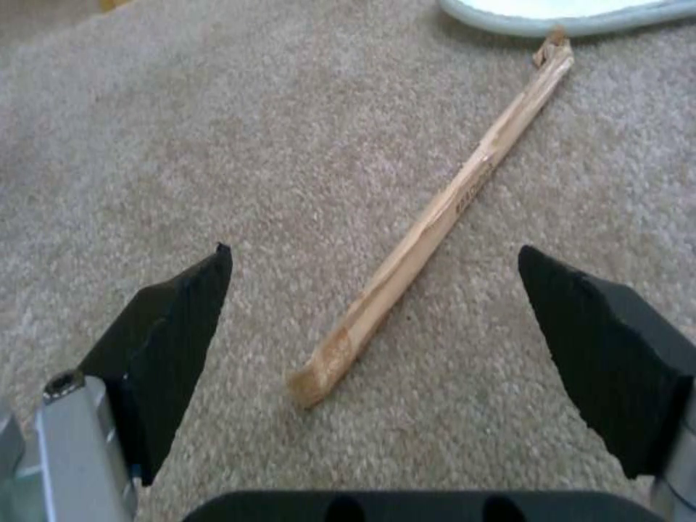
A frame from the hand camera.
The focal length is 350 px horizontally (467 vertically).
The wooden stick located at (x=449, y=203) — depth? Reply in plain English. The depth is 17.6 cm.
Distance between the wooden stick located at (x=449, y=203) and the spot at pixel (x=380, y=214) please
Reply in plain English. About 4.2 cm, straight-line.
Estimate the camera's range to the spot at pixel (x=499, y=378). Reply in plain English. 14.4 cm from the camera.
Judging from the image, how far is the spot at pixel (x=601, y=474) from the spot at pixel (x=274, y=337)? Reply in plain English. 13.6 cm
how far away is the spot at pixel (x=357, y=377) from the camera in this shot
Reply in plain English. Maybe 15.4 cm.
